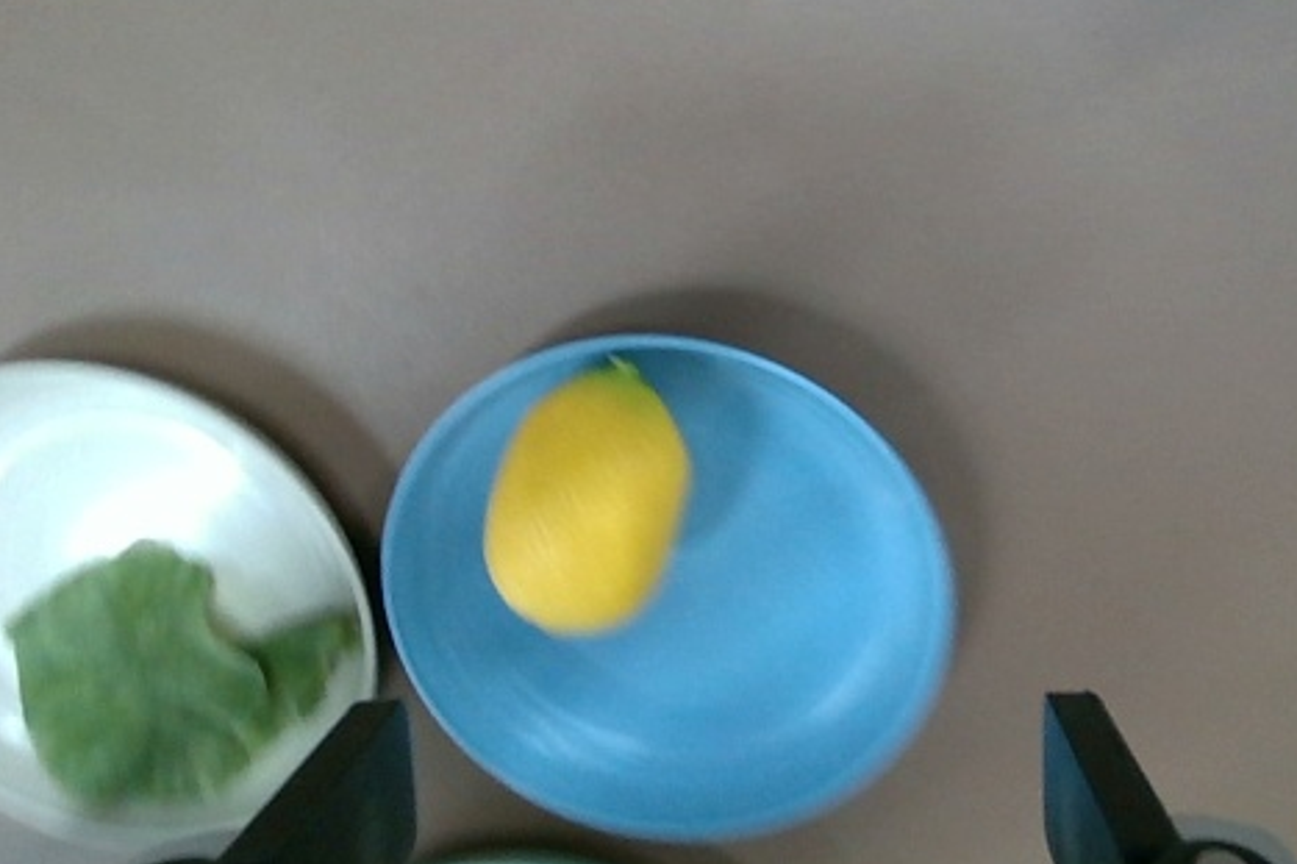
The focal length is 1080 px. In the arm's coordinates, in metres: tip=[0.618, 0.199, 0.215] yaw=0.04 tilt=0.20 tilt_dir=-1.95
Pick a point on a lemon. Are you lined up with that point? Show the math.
Lemon: pixel (592, 470)
Going straight down, the gripper lands at: (814, 307)
Error right in the image ≈ -0.067 m
Error up in the image ≈ -0.037 m
Image right, in the arm's axes = (cos(yaw), sin(yaw)) = (cos(0.04), sin(0.04)) = (0.999, 0.040)
Image up, in the arm's axes = (-sin(yaw), cos(yaw)) = (-0.040, 0.999)
Move = error right × image right + error up × image up = -0.067 × (0.999, 0.040) + (-0.037) × (-0.040, 0.999) = (-0.065, -0.040) m
Goal = tip + move = (0.618, 0.199) + (-0.065, -0.040) = (0.553, 0.159) m
Length of the move = √((-0.065)² + (-0.040)²) = 0.076 m
Lined up (within 0.02 m)? 0.076 ≥ 0.02, so no
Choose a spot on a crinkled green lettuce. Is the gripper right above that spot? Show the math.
Crinkled green lettuce: pixel (148, 704)
Going straight down, the gripper lands at: (814, 307)
Error right in the image ≈ -0.258 m
Error up in the image ≈ -0.155 m
Image right, in the arm's axes = (cos(yaw), sin(yaw)) = (cos(0.04), sin(0.04)) = (0.999, 0.040)
Image up, in the arm's axes = (-sin(yaw), cos(yaw)) = (-0.040, 0.999)
Move = error right × image right + error up × image up = -0.258 × (0.999, 0.040) + (-0.155) × (-0.040, 0.999) = (-0.252, -0.165) m
Goal = tip + move = (0.618, 0.199) + (-0.252, -0.165) = (0.366, 0.034) m
Length of the move = √((-0.252)² + (-0.165)²) = 0.301 m
Lined up (within 0.02 m)? 0.301 ≥ 0.02, so no
